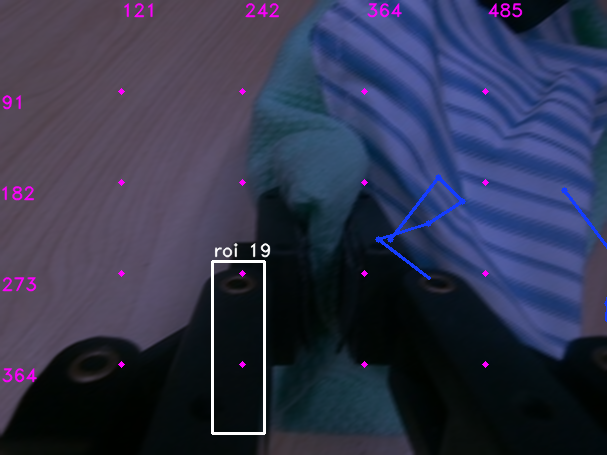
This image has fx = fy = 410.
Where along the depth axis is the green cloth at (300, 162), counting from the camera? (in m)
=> 0.093 m
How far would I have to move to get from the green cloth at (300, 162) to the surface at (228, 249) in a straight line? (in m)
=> 0.078 m
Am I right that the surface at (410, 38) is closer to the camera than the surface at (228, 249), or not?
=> yes
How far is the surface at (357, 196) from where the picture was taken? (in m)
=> 0.103 m
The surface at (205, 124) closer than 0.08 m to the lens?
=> no
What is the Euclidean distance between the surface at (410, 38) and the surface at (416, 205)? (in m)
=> 0.040 m
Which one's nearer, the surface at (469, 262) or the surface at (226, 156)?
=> the surface at (469, 262)
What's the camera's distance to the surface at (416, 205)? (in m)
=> 0.102 m
